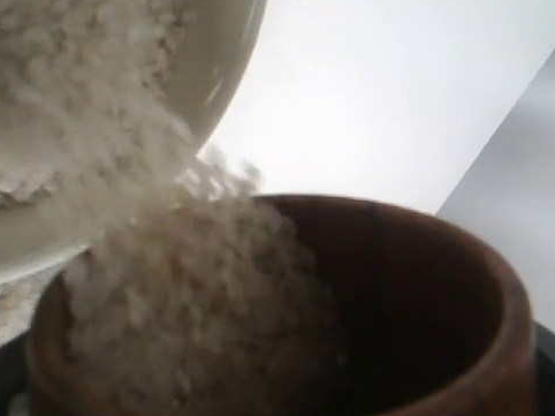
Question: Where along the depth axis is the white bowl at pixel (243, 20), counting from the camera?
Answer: 14.4 cm

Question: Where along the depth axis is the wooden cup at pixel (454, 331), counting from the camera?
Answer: 10.6 cm

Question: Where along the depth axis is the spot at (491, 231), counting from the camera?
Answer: 62.0 cm

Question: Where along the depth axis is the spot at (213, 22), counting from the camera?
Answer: 14.4 cm

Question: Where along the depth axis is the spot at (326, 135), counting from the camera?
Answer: 31.2 cm

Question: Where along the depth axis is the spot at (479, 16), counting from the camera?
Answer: 39.5 cm

